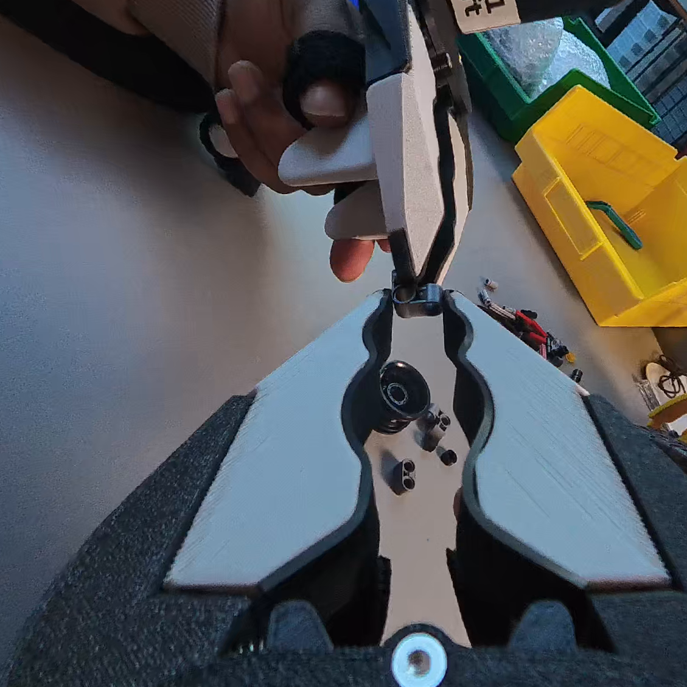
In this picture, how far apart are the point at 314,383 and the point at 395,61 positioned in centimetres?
11.0

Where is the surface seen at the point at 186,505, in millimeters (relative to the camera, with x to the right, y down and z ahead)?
(-22, 24, 78)

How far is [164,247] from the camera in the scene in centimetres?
23.4

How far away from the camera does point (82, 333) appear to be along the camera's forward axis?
0.196 meters

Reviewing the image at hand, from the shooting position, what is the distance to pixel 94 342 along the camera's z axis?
0.643 feet

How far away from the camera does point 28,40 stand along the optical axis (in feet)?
0.857

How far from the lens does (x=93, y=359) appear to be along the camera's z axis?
19.2cm

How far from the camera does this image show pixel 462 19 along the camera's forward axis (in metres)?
0.223

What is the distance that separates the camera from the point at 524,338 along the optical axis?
335 mm

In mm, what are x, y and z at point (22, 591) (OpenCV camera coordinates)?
(-84, 67, 149)

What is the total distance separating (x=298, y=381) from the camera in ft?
0.332

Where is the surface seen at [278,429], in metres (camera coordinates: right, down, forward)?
(-0.010, 0.015, 0.090)

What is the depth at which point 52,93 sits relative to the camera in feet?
0.824
